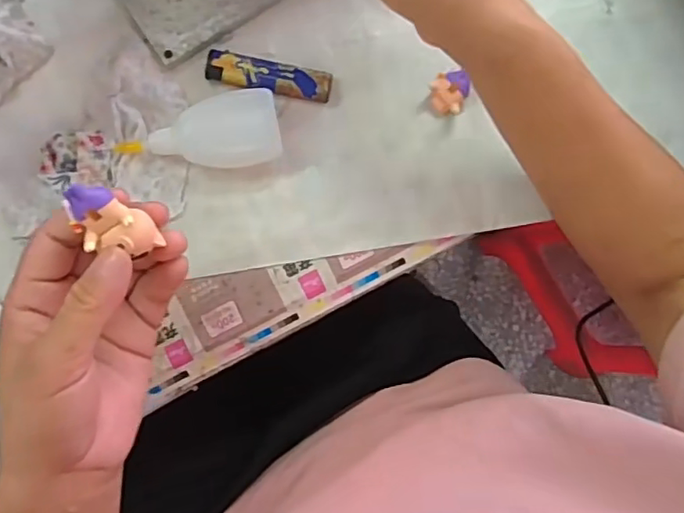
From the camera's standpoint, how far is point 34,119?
1.223 ft

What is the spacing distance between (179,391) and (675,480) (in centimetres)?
28.3

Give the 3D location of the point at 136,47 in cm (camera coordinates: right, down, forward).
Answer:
(-13.1, -13.4, 38.0)

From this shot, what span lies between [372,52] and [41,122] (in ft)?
0.707

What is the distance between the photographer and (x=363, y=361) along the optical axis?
0.443m

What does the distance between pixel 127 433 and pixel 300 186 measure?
18.1 cm

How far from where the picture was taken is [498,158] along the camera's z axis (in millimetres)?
394

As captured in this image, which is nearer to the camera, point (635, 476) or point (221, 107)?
point (635, 476)

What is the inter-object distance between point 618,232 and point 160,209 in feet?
0.830

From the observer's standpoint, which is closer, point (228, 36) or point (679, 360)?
point (679, 360)

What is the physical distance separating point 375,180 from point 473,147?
69 mm

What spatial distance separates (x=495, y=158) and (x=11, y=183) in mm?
307

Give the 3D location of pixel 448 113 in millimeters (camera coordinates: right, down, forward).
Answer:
(70, -94, 391)

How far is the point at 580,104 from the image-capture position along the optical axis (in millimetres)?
303

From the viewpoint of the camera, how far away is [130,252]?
274 millimetres

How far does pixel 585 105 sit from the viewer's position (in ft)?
0.999

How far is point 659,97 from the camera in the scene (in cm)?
41.4

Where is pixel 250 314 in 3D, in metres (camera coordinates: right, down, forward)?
(-0.059, 0.038, 0.385)

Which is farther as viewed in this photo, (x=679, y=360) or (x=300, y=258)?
(x=300, y=258)

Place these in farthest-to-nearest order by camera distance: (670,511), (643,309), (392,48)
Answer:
(392,48) → (643,309) → (670,511)

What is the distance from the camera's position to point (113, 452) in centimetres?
29.6

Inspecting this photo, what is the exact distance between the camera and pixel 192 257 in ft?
1.267

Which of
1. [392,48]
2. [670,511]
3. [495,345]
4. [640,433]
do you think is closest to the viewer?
[670,511]
